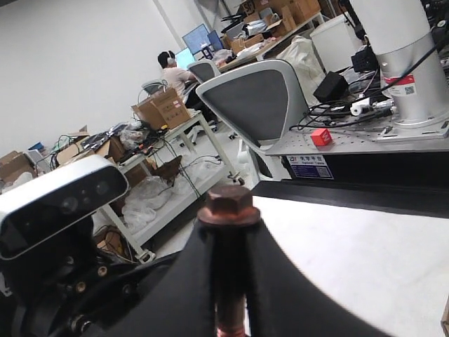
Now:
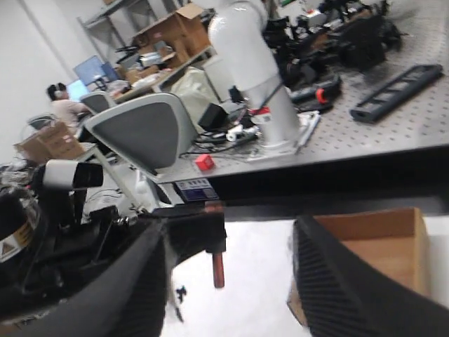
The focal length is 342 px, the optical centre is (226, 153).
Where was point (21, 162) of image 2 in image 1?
[137, 122]
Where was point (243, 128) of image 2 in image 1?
[372, 101]
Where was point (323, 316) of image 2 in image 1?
on the gripper
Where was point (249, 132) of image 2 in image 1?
[379, 106]
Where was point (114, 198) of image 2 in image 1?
[214, 164]
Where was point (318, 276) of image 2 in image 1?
on the gripper
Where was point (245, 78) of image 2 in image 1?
[387, 38]
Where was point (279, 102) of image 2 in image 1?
[427, 71]
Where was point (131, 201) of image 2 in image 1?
[229, 170]
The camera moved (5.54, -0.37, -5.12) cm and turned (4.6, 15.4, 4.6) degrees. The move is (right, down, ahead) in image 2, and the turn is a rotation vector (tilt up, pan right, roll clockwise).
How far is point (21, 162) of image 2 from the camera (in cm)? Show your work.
In image 1: (137, 122)
Lens distortion: small
With the camera's turn undone = (137, 122) rotated by (-4.6, -15.4, -4.6) degrees = (28, 160)
Parallax in x = 28 − 21 = 7 px, too small to triangulate
Estimated depth ≈ 237.2 cm
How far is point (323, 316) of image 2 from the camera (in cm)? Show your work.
In image 1: it moves with the camera, so can't triangulate
Estimated depth ≈ 10.4 cm
